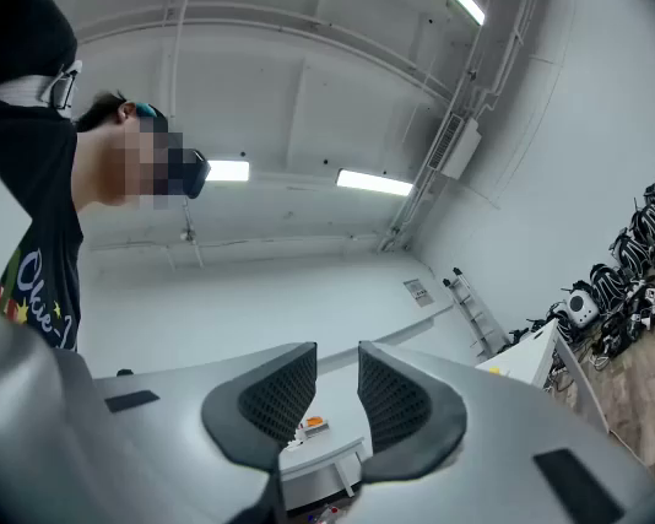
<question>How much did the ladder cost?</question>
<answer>I can't tell the ladder's price from the photo.</answer>
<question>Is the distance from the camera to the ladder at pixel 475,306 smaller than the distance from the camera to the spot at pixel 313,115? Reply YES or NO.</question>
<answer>NO</answer>
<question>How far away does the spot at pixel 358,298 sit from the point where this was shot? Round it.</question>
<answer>About 288 cm</answer>
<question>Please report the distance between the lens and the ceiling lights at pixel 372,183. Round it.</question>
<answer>About 227 cm</answer>
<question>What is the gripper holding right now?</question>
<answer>It doesn't appear to be holding anything, as there is an open gap between its two jaws.</answer>
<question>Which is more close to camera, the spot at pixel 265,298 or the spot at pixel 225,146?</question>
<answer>The spot at pixel 225,146</answer>
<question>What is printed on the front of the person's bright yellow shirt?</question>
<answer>The shirt is black rather than bright yellow, and it has white script lettering and some colourful designs on it.</answer>
